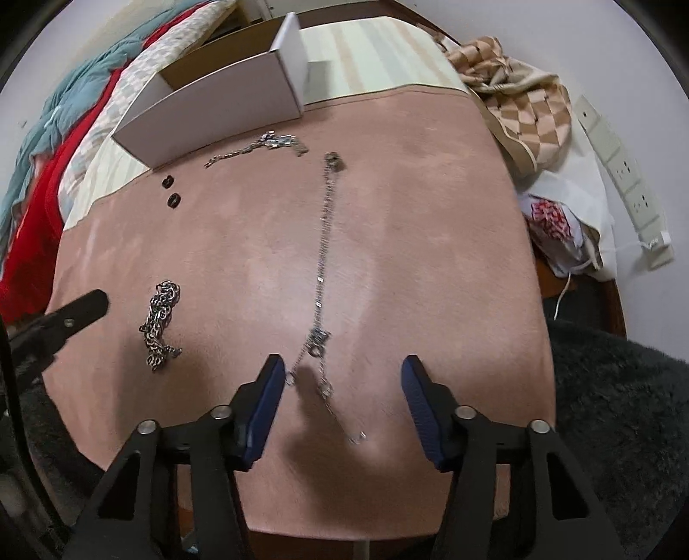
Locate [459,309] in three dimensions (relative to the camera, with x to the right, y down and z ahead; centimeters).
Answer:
(6.1, 0.9, 13.0)

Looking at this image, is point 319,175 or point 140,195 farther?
point 140,195

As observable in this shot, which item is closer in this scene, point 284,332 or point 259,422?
point 259,422

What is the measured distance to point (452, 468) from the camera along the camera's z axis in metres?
0.063

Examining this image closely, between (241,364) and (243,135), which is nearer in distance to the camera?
(241,364)

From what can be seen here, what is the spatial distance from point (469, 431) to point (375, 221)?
0.393ft

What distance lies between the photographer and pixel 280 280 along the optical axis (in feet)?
0.495

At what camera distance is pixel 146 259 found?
0.177 m

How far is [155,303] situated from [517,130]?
2.254ft

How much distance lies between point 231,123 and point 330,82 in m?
0.098

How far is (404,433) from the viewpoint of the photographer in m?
0.120

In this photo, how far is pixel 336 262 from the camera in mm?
148

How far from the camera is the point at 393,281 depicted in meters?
0.140

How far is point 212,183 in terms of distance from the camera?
0.181 metres

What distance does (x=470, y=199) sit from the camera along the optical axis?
14.3 centimetres

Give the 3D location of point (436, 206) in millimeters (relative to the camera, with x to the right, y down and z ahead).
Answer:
(56, -51, 146)

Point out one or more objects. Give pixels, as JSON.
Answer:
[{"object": "long thin chain", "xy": [323, 241]}]

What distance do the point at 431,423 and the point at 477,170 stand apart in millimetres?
156
